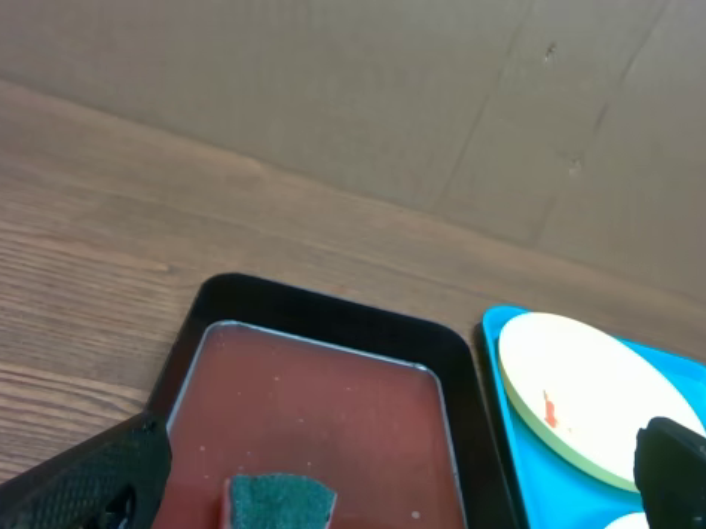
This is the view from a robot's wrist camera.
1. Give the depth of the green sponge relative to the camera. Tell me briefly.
Somewhere near 20.9 centimetres.
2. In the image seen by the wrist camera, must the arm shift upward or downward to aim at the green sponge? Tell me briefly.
It has to go down to point at the green sponge.
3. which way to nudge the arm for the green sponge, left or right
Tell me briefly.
Pretty sure it's left.
